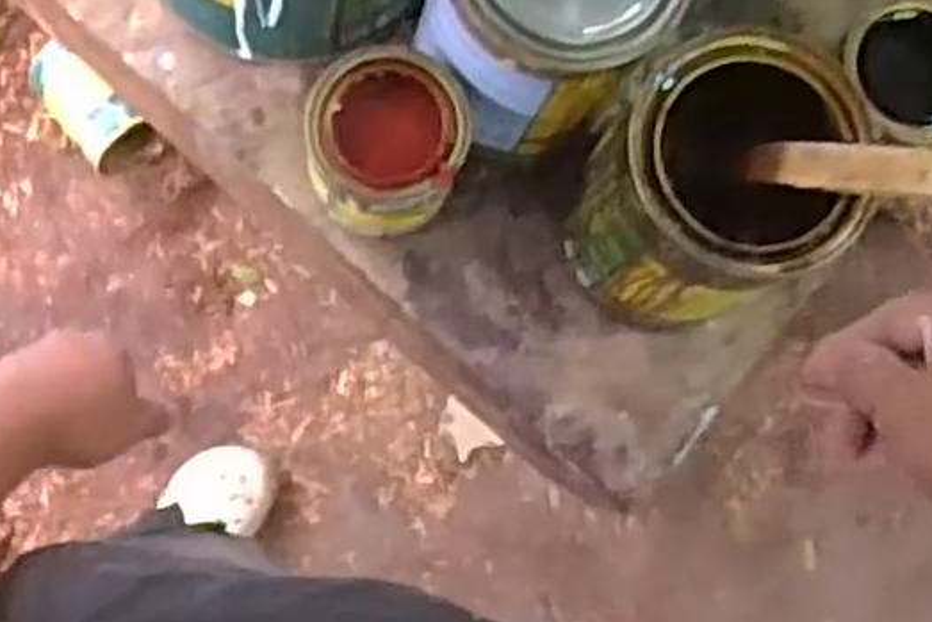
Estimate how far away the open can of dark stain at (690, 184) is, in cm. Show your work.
Endpoints: (570, 212), (874, 212)
True size ≈ 13.9 cm
Apparent size = 874 - 570 = 304 px
Focal length ≈ 1220 px
Distance from the camera = focal length * true size / apparent size = 1220 * 13.9 / 304 = 55.8 cm
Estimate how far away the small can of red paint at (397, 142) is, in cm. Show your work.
Endpoints: (387, 45), (387, 237)
True size ≈ 9.1 cm
Apparent size = 237 - 45 = 192 px
Distance from the camera = focal length * true size / apparent size = 1220 * 9.1 / 192 = 57.8 cm
